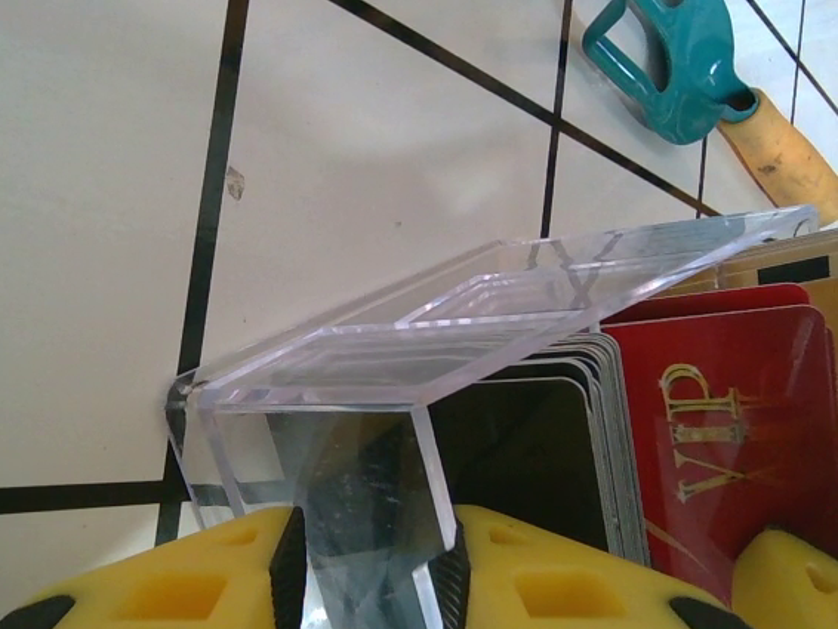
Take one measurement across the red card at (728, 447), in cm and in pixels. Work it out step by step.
Actual span ≈ 4.2 cm
Endpoints: (714, 315), (740, 551)
Span in the image = √((740 - 714)² + (551 - 315)²) = 237 px
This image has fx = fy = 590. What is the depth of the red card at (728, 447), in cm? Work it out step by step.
Depth = focal length × actual span / span in the image = 590 × 4.2 / 237 = 10.5 cm
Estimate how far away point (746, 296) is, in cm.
10.0
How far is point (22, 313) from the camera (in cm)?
8.7
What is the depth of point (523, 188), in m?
0.160
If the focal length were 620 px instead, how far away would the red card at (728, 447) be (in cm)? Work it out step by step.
Depth = focal length × actual span / span in the image = 620 × 4.2 / 237 = 11.0 cm
